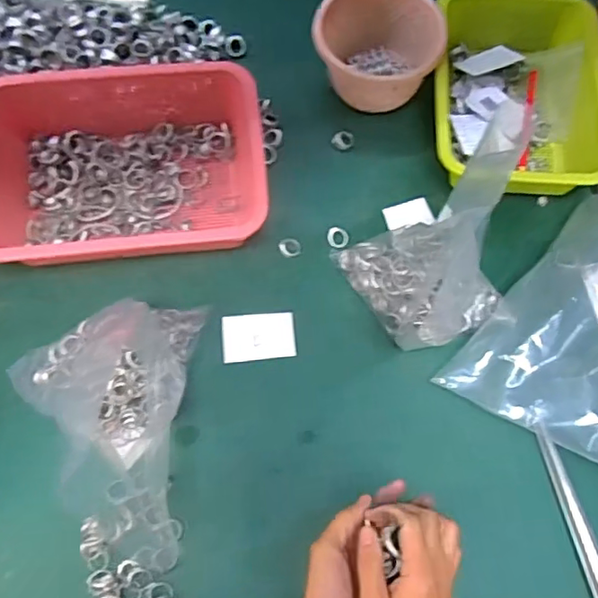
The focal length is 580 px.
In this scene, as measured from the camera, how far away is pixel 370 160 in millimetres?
717

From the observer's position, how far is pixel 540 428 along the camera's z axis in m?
0.548

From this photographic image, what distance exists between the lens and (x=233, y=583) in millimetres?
531

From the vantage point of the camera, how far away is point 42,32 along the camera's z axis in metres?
0.717

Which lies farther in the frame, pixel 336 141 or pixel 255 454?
pixel 336 141

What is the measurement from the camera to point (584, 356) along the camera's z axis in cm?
56.1

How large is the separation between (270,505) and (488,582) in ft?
0.729

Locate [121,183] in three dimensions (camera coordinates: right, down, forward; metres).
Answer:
(-0.205, -0.132, 0.693)

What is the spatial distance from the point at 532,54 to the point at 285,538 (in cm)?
67.4

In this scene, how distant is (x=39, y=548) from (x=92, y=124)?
19.00 inches

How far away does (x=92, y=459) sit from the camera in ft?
1.837

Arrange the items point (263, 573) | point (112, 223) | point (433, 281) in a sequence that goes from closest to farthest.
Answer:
point (263, 573) < point (433, 281) < point (112, 223)

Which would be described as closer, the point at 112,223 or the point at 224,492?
the point at 224,492

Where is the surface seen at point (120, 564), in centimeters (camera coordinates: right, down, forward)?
(-16.6, 24.7, 52.6)

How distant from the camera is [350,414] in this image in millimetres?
588

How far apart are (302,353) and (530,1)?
0.520 m

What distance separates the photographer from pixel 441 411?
22.26 inches

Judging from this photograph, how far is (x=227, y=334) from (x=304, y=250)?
130 millimetres

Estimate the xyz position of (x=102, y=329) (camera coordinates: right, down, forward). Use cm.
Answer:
(-19.8, 3.2, 59.3)

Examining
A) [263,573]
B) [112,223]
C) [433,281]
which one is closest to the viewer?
[263,573]

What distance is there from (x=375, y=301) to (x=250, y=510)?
252 mm

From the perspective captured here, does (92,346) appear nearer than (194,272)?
Yes

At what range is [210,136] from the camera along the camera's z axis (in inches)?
28.10
